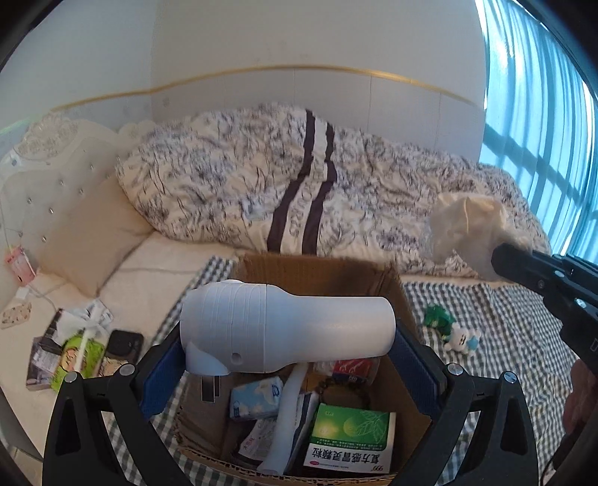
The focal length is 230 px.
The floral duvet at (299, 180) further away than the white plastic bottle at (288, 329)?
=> yes
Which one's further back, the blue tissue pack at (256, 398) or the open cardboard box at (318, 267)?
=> the open cardboard box
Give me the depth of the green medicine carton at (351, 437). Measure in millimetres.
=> 173 millimetres
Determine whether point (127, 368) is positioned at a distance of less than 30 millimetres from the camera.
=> no
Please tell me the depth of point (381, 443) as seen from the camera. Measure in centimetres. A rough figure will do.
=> 16 centimetres
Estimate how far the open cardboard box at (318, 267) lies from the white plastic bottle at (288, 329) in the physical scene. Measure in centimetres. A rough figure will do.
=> 23 centimetres
